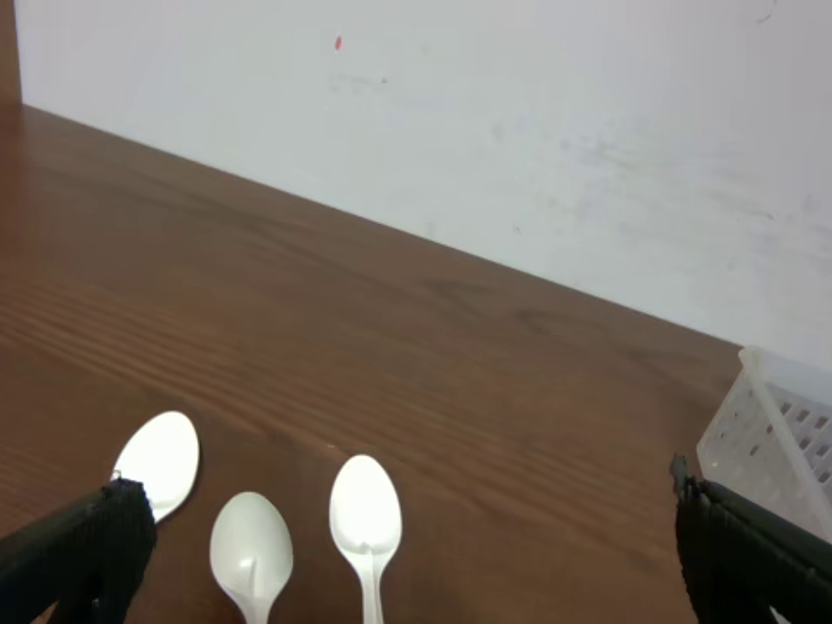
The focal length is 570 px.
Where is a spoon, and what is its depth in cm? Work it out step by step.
Location: (366, 522)
Endpoints: (335, 539), (399, 539)
Size in pixels = 399 - 335 = 64 px
Real size ≈ 3.2 cm
Distance = focal length · real size / size in pixels = 570 · 3.2 / 64 = 28.5 cm
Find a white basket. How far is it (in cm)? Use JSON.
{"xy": [825, 449], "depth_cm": 38.9}
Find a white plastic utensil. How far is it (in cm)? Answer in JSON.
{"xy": [158, 458], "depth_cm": 27.8}
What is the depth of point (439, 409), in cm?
38.7
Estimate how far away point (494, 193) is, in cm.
57.6
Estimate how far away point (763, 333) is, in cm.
59.8
